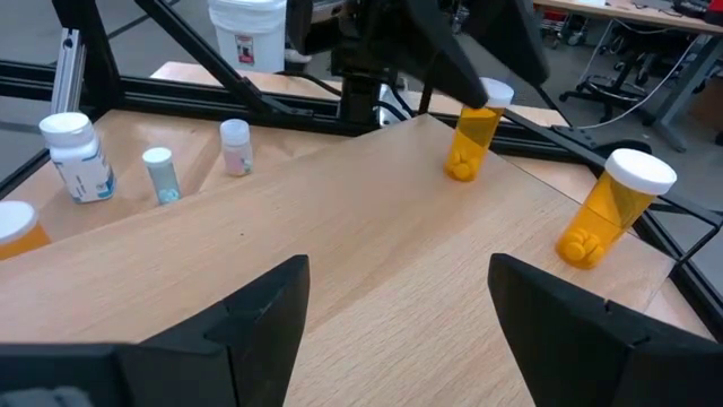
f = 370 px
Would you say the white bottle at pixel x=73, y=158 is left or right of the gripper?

left

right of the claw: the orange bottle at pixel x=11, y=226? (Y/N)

N

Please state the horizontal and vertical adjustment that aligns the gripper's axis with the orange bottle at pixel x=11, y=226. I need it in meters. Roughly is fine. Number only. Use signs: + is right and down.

(-0.27, 0.05)

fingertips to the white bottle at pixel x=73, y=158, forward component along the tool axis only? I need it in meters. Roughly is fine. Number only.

0.25

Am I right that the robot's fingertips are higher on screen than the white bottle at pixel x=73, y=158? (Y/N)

N

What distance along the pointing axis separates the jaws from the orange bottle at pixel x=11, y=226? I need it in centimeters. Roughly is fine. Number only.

15

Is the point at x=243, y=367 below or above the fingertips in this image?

below

